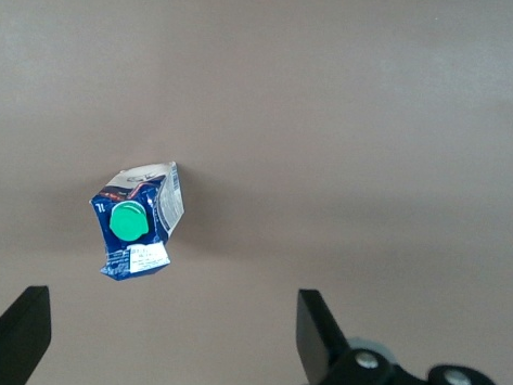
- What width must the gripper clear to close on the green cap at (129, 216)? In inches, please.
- 1.3 inches
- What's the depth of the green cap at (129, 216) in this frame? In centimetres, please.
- 34.9 centimetres
